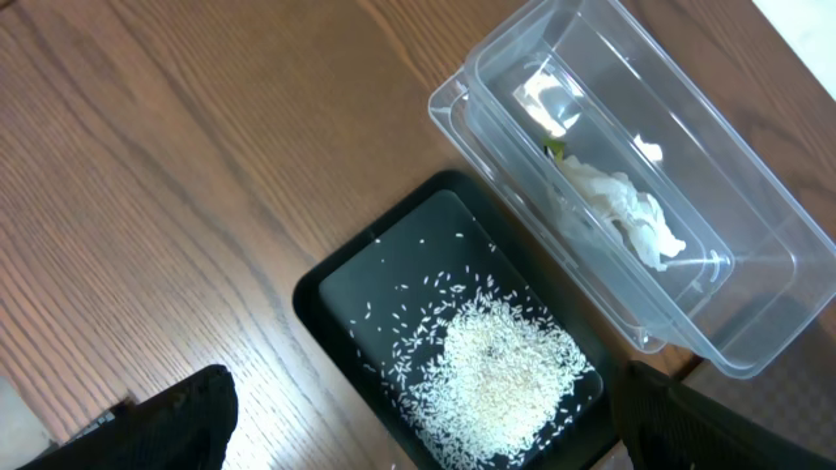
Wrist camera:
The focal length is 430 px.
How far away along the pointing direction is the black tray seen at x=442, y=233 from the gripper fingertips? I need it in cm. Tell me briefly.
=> 29.0 centimeters.
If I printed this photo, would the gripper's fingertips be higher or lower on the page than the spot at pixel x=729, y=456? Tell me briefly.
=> The gripper's fingertips are higher in the photo.
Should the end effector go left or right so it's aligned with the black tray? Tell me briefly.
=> Right, I think.
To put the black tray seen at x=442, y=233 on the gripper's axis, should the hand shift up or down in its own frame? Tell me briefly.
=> You'd move down.
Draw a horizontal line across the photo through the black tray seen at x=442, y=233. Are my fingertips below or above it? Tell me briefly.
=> In the photo, the fingertips are below the black tray seen at x=442, y=233.
